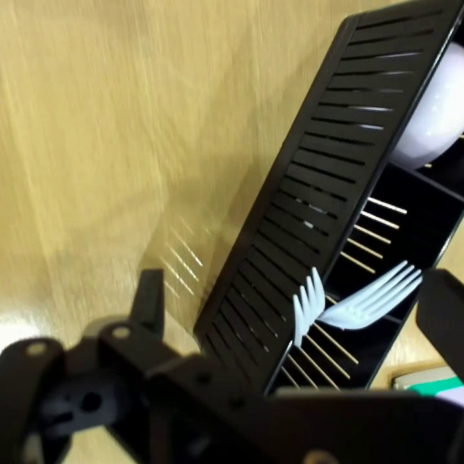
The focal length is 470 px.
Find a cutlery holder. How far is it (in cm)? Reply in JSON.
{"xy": [327, 223], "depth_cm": 25.0}
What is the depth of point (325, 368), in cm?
29.9
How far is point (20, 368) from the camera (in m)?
0.10
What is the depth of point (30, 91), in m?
0.27
